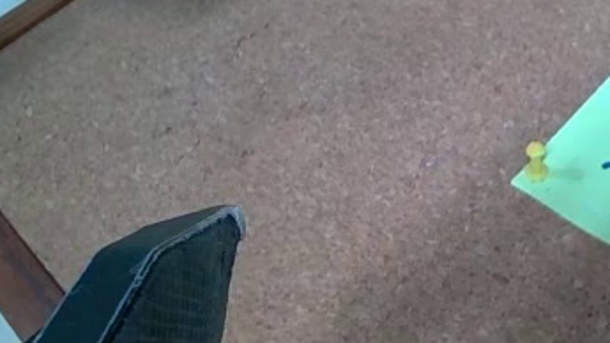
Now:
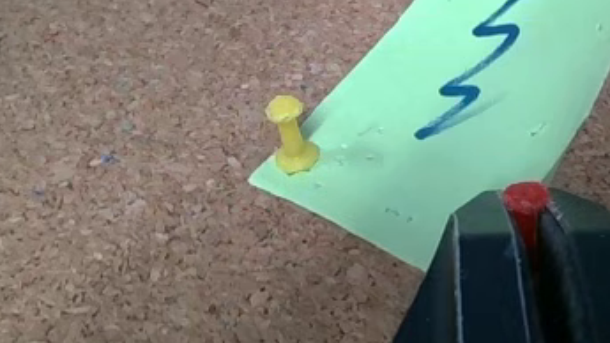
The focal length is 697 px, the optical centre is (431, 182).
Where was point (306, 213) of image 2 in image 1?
[541, 204]
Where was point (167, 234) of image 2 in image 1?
[470, 208]
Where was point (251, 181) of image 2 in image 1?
[512, 183]
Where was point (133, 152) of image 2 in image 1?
[448, 160]
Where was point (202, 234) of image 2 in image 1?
[488, 209]
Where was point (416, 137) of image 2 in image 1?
[602, 167]
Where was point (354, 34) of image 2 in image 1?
[568, 95]
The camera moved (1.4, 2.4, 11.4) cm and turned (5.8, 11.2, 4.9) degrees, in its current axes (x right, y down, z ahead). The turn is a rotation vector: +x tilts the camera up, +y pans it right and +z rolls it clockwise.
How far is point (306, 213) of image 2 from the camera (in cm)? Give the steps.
Same point in image 1: (541, 204)
Lens distortion: small
Corrected for the turn = (541, 204) rotated by (-5.8, -11.2, -4.9) degrees = (409, 271)
Parallax in x = 409 − 306 = 103 px
Pixels from centre = 409 − 431 = -22 px
Depth = (focal length × move right − pixels from centre × move ahead) / parallax = (697 × 1.4 − (-22) × 11.4) / 103 = (975.8 − (-250.8)) / 103 = 1226.6 / 103 = 11.9 cm
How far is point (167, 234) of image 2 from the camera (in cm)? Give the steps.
Same point in image 1: (470, 208)
Lens distortion: small
Corrected for the turn = (470, 208) rotated by (-5.8, -11.2, -4.9) degrees = (338, 282)
Parallax in x = 338 − 167 = 171 px
Pixels from centre = 338 − 431 = -93 px
Depth = (focal length × move right − pixels from centre × move ahead) / parallax = (697 × 1.4 − (-93) × 11.4) / 171 = (975.8 − (-1060.2)) / 171 = 2036 / 171 = 11.9 cm
